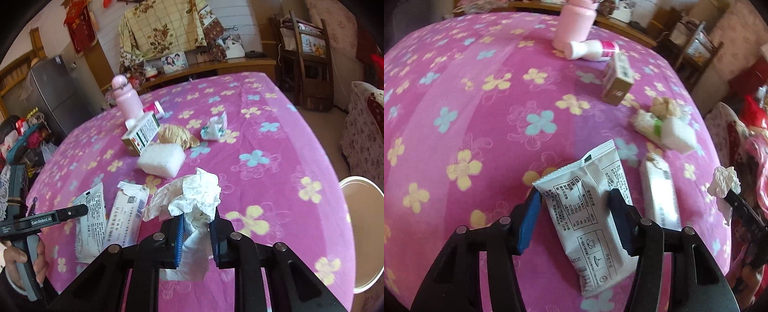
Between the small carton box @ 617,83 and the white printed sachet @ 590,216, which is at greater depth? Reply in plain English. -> That's the small carton box.
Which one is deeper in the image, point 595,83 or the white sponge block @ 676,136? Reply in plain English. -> Point 595,83, it's more distant.
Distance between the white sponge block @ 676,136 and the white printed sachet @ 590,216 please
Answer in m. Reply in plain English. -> roughly 0.153 m
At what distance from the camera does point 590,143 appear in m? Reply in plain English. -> Estimated at 0.178 m.
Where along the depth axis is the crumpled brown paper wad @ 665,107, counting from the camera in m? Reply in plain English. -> That's 0.210 m.
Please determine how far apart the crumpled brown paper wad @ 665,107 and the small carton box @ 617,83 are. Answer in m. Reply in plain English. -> I get 0.092 m.
